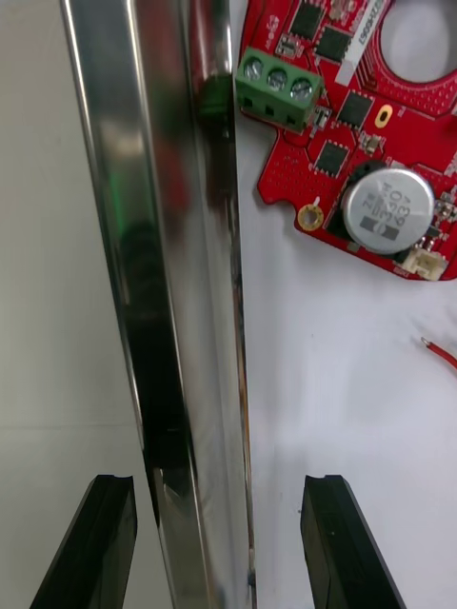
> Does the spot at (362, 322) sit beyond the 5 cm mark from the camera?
Yes
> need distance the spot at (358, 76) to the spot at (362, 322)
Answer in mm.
59 mm
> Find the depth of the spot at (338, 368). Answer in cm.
10.8 cm
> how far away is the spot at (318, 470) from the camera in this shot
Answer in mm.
123 mm
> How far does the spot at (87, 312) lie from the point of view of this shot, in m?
0.110 m
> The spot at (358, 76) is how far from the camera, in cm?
7.8 cm
